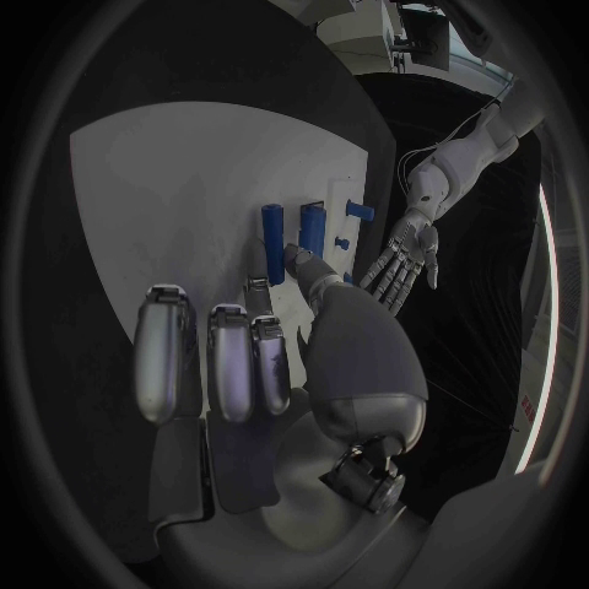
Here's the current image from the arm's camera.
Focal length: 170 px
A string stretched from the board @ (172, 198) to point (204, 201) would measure 2.5 centimeters.
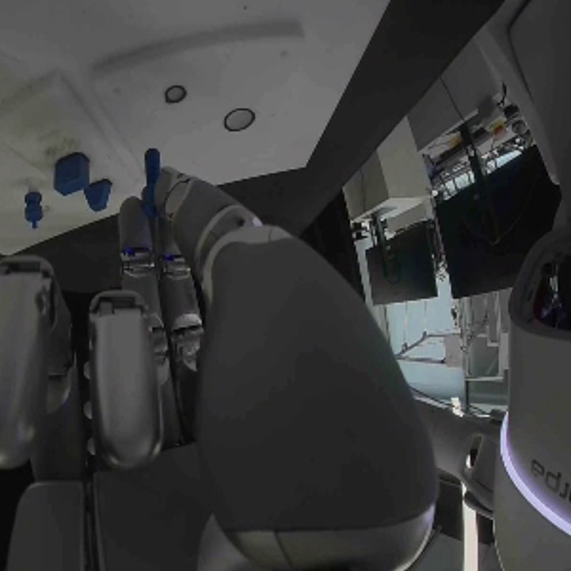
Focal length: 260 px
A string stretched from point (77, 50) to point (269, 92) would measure 11.2 centimeters.
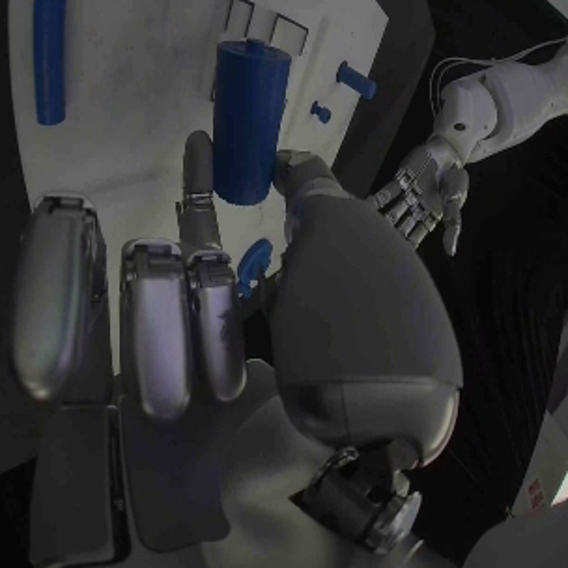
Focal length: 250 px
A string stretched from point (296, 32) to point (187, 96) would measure 8.7 centimeters.
